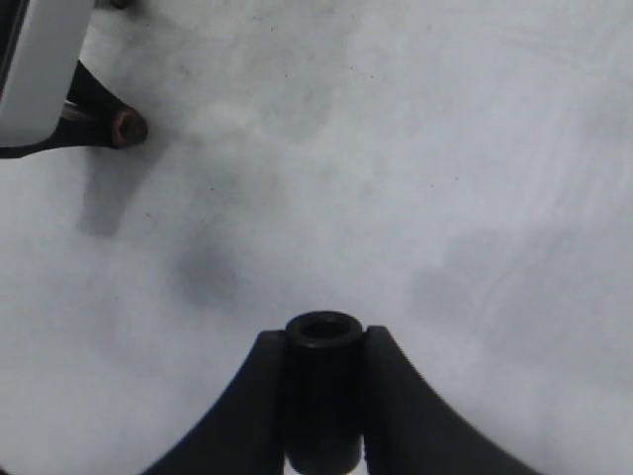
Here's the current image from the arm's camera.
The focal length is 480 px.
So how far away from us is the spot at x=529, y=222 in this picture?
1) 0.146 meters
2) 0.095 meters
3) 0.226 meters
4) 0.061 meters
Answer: 3
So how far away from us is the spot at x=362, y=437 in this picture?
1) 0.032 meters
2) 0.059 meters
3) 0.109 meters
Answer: 3
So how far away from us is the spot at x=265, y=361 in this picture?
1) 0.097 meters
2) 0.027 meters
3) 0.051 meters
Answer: 1
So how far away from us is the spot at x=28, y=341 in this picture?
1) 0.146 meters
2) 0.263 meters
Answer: 2
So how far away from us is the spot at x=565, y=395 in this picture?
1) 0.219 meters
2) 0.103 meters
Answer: 1
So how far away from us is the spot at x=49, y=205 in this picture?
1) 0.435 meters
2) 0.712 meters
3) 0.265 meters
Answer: 3
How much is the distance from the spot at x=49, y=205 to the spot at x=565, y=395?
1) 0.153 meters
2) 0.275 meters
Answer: 2
